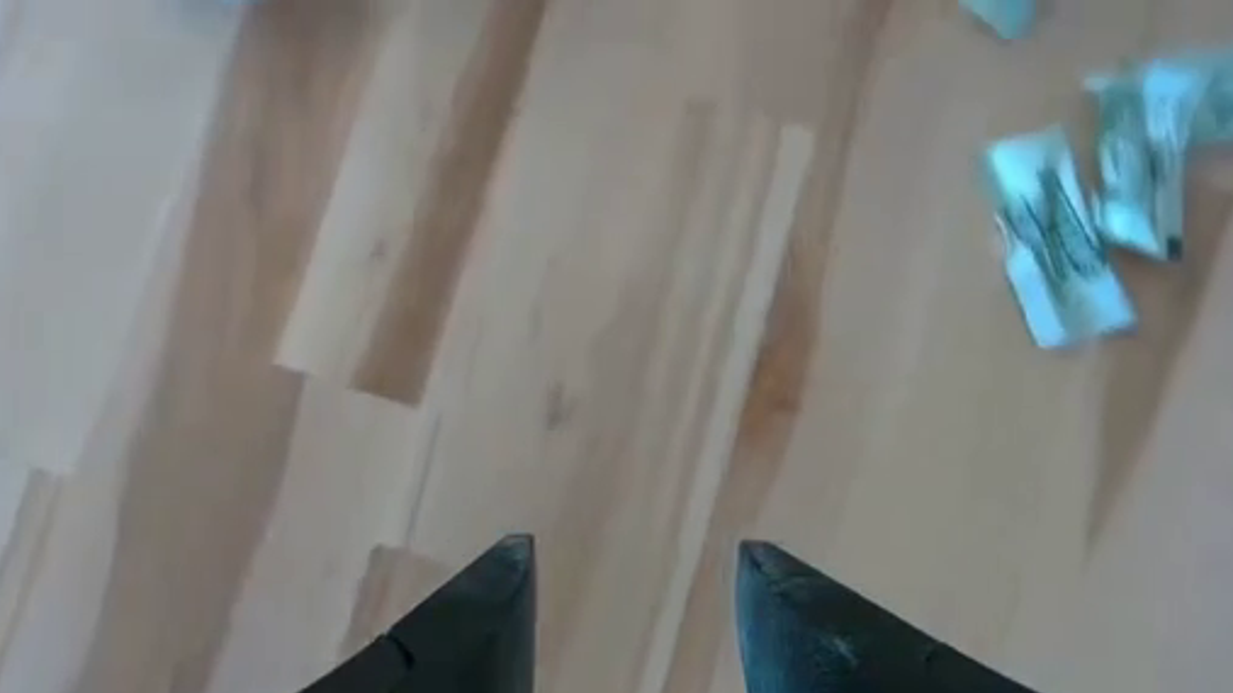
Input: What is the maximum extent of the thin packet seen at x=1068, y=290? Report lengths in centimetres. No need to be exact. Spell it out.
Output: Six centimetres.
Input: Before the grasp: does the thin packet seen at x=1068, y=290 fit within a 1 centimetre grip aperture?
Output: No.
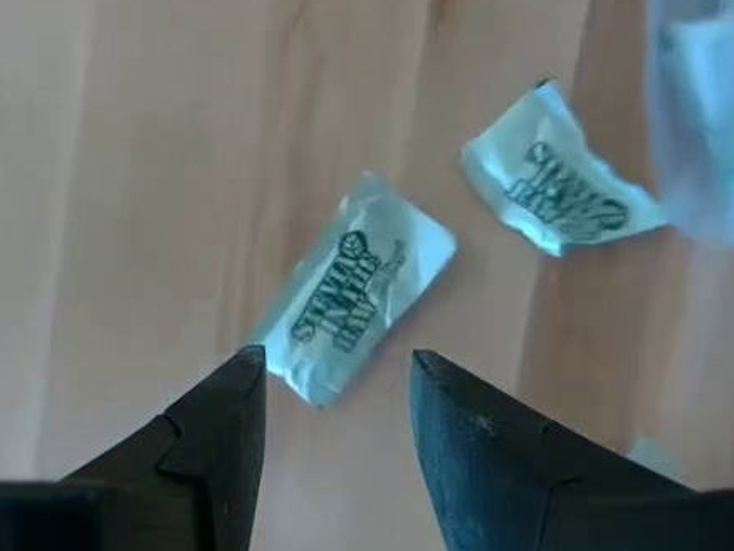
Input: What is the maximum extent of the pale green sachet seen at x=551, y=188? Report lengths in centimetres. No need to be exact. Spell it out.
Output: Four centimetres.
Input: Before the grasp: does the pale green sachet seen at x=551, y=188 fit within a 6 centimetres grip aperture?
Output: Yes.
